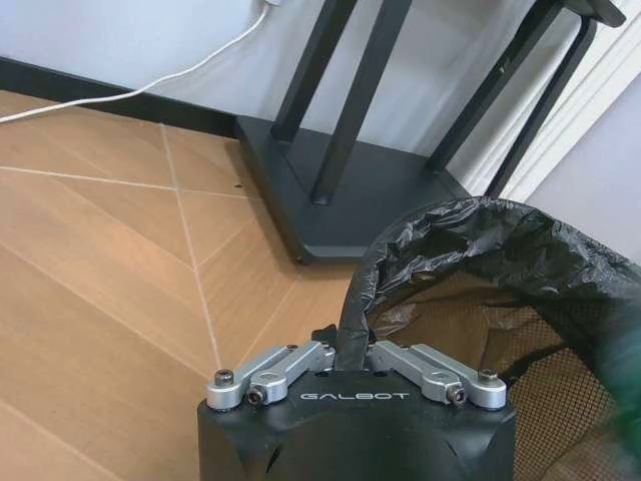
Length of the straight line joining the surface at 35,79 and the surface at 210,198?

37.5 cm

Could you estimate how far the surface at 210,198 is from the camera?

75.7 cm

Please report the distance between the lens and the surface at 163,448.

41.7 cm

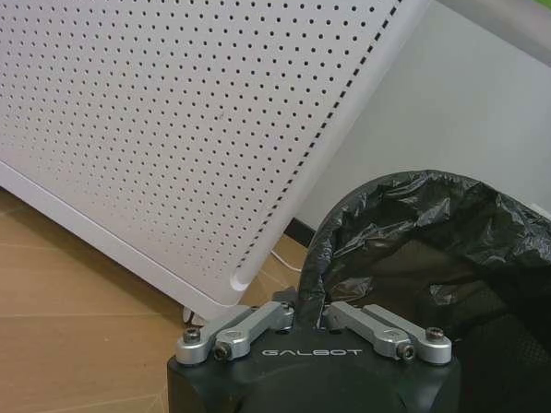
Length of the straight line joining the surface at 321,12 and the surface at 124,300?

51.1 cm

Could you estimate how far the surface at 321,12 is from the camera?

39.4 cm

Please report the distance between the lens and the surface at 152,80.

47.0 cm

